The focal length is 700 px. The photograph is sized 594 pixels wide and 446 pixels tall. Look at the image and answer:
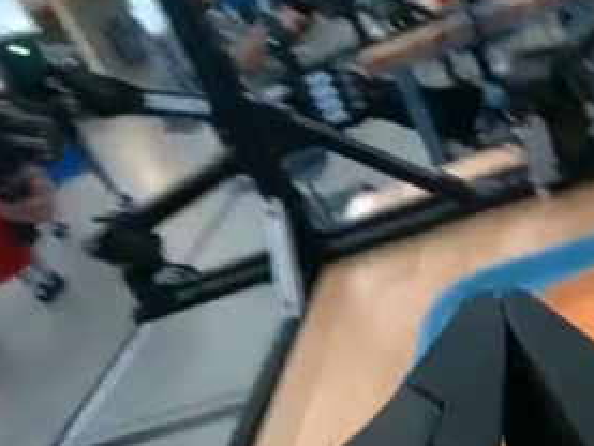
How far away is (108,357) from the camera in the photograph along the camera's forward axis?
11.013 feet

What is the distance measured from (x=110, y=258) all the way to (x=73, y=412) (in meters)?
2.243

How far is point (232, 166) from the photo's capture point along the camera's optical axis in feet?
3.290

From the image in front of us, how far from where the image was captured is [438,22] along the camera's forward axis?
182.8 centimetres

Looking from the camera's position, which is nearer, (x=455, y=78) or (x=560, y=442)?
(x=560, y=442)

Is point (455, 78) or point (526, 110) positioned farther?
point (455, 78)

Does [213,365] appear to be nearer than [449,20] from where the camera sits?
No

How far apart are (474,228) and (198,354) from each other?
7.690 ft

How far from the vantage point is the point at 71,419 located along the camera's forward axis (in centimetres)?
299.8

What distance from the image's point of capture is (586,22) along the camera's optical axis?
2.534 ft

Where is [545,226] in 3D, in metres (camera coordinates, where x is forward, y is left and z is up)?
(0.719, -0.269, -0.004)

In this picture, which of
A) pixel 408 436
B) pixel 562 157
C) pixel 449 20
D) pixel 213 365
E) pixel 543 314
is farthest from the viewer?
pixel 213 365

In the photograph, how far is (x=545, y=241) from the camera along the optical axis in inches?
27.31

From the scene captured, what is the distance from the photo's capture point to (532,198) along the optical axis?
0.784 metres

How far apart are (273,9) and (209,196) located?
5.563 ft

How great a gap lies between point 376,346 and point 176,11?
1.396 feet

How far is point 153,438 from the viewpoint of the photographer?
8.617 feet

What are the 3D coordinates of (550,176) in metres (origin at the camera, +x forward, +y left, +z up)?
(0.769, -0.294, 0.054)

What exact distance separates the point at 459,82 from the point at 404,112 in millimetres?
192

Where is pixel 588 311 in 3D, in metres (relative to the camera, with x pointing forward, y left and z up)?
(0.538, -0.238, -0.074)

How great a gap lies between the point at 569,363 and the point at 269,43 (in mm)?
2365

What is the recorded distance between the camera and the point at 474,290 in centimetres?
65.5

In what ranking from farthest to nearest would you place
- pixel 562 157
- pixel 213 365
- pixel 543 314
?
1. pixel 213 365
2. pixel 562 157
3. pixel 543 314
